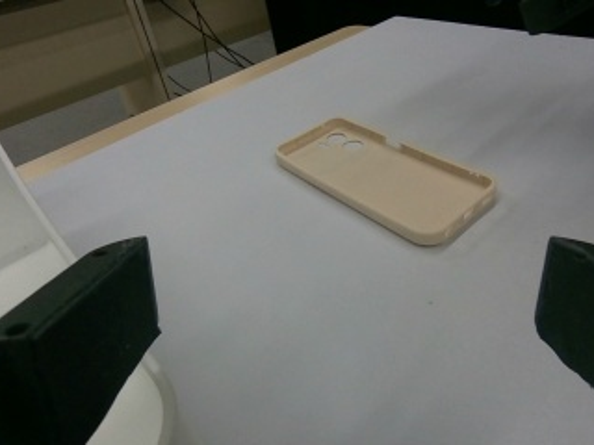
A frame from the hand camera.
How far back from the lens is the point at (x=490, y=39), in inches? It's 20.1 inches away.
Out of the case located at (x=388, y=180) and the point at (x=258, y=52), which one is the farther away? The point at (x=258, y=52), it's more distant.
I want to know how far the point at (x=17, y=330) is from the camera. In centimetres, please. Looks like 6.0 centimetres.
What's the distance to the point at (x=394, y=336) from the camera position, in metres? It's about 0.209 metres away.
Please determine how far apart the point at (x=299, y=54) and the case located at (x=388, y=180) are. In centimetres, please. Around 39.1 centimetres.
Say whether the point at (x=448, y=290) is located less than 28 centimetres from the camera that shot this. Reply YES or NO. YES
